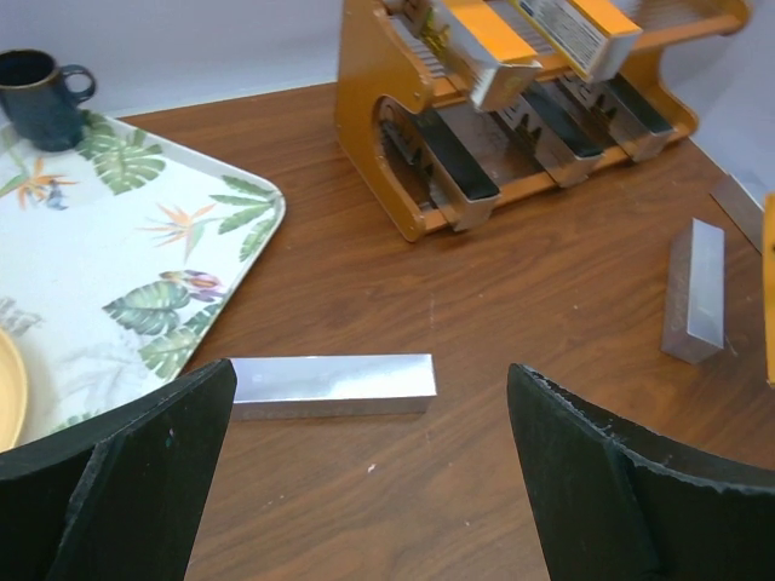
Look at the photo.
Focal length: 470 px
Q: Tell me the name of whichever is farther from the gripper's fingertips, the orange-yellow box @ (587, 30) or the silver box @ (279, 387).
A: orange-yellow box
Q: in the frame, does the leaf-patterned tray @ (133, 233) sit left or right of the orange-yellow box @ (587, 30)?
A: left
Q: Considering only the image's vertical axis, to reach the leaf-patterned tray @ (133, 233), which way does the orange-yellow box @ (587, 30) need to move?
A: down
